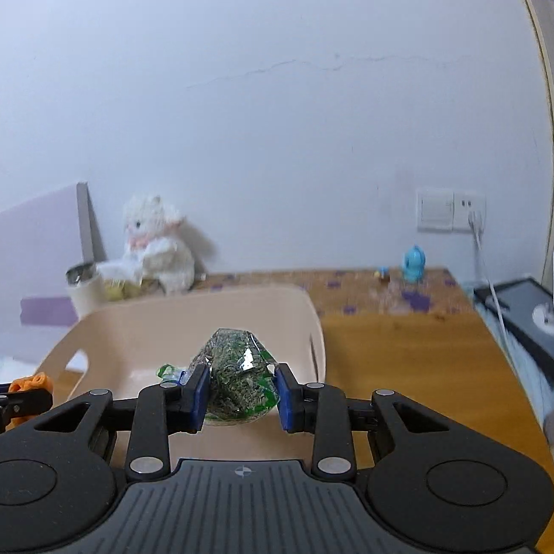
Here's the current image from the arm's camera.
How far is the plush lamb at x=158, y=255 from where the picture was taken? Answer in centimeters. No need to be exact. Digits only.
63
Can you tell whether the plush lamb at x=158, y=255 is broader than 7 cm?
Yep.
